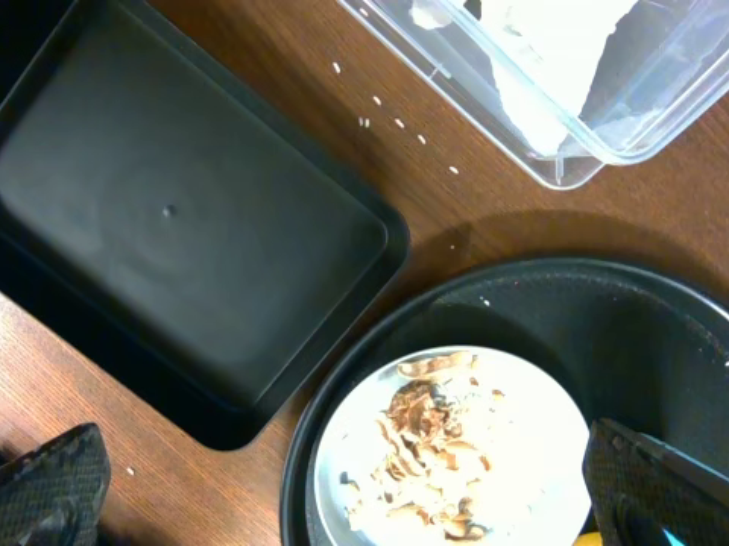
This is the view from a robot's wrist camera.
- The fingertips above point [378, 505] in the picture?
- Yes
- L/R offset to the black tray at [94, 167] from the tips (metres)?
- Left 0.17 metres
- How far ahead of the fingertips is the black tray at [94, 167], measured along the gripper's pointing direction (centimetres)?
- About 25 centimetres
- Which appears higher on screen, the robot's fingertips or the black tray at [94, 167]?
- The black tray at [94, 167]
